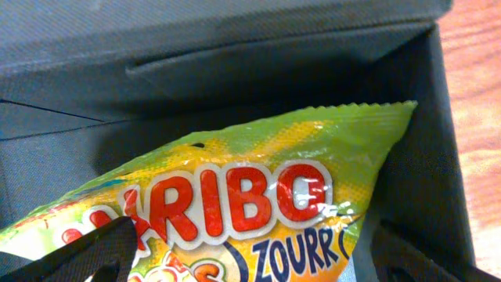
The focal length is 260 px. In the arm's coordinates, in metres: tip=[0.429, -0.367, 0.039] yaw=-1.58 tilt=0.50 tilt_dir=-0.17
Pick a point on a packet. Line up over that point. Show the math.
Packet: pixel (244, 199)
Where the gripper would land: (249, 231)
Error right in the image ≈ -0.003 m
Error up in the image ≈ 0.014 m
Image right, in the arm's axes = (cos(yaw), sin(yaw)) = (cos(-1.58), sin(-1.58)) = (-0.009, -1.000)
Image up, in the arm's axes = (-sin(yaw), cos(yaw)) = (1.000, -0.009)
Move = error right × image right + error up × image up = -0.003 × (-0.009, -1.000) + 0.014 × (1.000, -0.009) = (0.014, 0.003) m
Target = tip + move = (0.429, -0.367) + (0.014, 0.003) = (0.443, -0.364) m
Distance to move = √(0.014² + 0.003²) = 0.014 m
Lined up already (within 0.02 m)? 0.014 < 0.02, so yes
